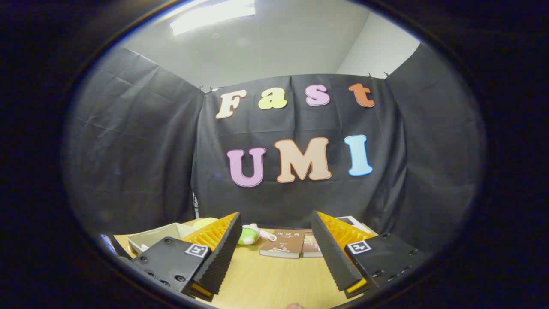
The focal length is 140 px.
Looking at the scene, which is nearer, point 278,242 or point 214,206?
point 278,242

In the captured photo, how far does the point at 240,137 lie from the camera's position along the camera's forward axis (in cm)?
109.5

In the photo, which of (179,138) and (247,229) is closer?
(247,229)

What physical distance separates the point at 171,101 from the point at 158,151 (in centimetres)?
49.7

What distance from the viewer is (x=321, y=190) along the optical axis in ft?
2.934

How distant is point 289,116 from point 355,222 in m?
0.930

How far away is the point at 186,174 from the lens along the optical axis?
103.6 centimetres

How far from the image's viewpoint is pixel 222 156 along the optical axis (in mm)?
1105

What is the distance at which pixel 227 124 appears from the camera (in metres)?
1.149

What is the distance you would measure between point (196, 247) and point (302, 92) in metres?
1.255

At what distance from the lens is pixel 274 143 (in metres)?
1.023

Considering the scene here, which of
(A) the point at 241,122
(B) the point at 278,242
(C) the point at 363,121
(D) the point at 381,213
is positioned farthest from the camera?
(A) the point at 241,122

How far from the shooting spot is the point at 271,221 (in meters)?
0.924

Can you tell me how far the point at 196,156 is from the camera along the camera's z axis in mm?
1125

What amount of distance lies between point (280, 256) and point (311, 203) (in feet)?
1.707

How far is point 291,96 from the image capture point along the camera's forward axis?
106.6 centimetres

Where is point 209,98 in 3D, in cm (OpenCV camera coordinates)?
(-73.7, -75.6, 125.0)

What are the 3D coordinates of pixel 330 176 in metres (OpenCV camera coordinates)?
(0.349, 0.129, 0.897)

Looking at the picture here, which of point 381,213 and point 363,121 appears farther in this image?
point 363,121

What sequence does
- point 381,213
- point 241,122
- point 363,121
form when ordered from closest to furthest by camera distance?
point 381,213
point 363,121
point 241,122

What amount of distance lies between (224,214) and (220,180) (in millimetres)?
323

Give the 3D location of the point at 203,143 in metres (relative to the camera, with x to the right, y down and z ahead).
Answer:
(-0.665, -0.162, 1.126)

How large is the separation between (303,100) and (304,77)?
0.324m
